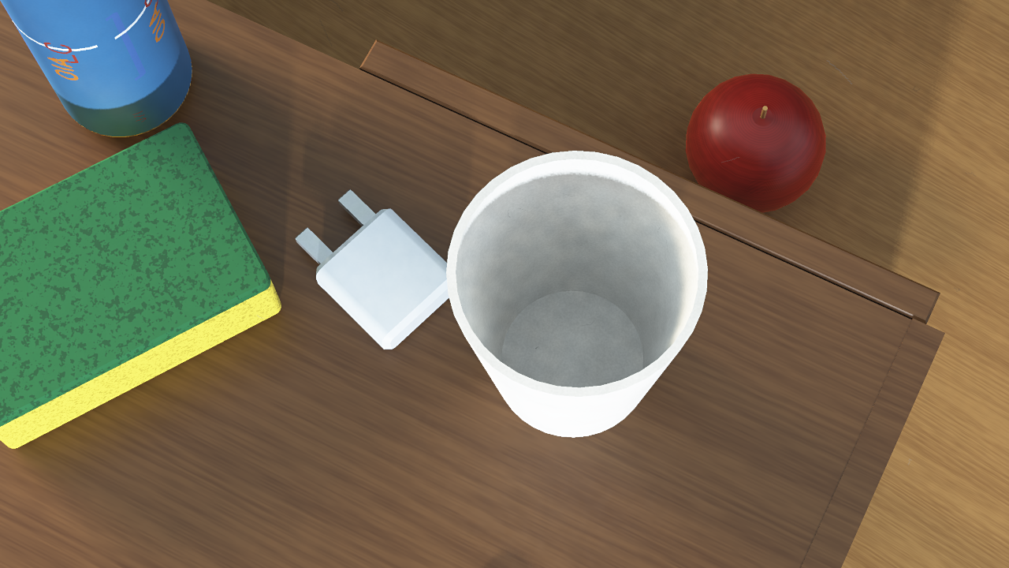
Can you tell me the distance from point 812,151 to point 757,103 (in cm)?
3.7

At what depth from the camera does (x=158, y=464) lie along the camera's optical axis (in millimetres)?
651

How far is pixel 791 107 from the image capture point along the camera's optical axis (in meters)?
0.91

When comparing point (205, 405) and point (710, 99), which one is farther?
point (710, 99)

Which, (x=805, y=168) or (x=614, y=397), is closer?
(x=614, y=397)

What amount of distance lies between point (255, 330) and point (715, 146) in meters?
0.33

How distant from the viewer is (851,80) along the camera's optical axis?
0.98 m

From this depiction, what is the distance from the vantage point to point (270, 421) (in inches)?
25.79

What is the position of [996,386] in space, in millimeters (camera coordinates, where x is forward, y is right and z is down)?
(921, 255, 53)

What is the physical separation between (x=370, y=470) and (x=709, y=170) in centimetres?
33.1

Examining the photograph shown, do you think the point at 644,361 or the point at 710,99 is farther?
the point at 710,99

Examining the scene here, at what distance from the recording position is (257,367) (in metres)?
0.66

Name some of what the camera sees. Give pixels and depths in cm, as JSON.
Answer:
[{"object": "charger", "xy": [380, 273], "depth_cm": 65.8}]

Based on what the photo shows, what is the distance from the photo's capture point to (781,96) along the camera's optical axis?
907mm

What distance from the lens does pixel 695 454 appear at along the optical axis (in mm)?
648

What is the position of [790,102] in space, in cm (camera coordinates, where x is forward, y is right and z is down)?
(90.6, 14.6, -9.2)

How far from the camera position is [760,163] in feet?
2.95

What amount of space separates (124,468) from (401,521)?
0.342 ft
